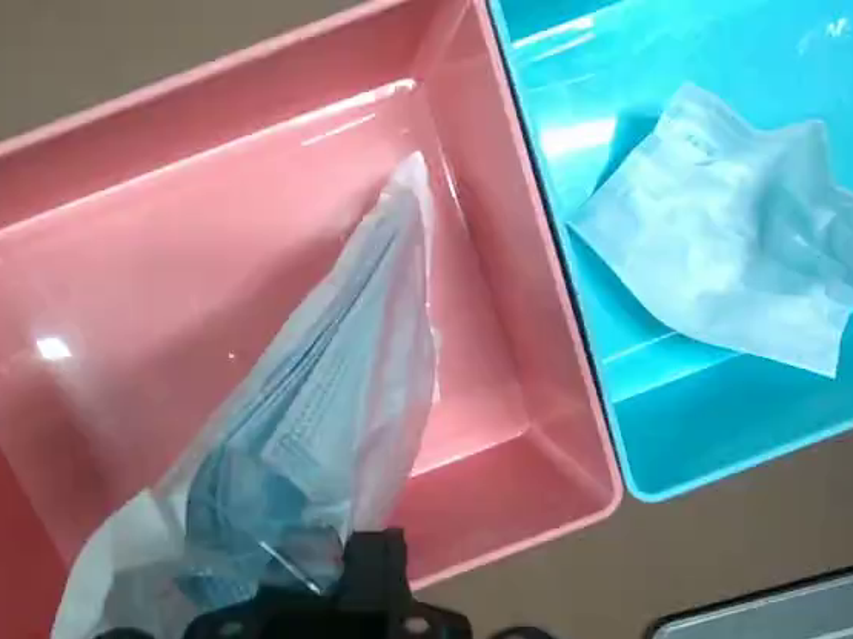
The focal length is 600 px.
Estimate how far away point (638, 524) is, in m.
0.39
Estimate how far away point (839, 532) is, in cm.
40.8
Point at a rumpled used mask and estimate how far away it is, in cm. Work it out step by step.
Pixel: (735, 261)
Endpoints: (692, 338), (752, 128)
Size in pixels = √((752 - 692)² + (338 - 128)²) = 218 px
Physical size ≈ 11.7 cm
Distance from the camera = focal length · physical size / size in pixels = 600 · 11.7 / 218 = 32.2 cm
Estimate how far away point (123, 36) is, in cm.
30.4
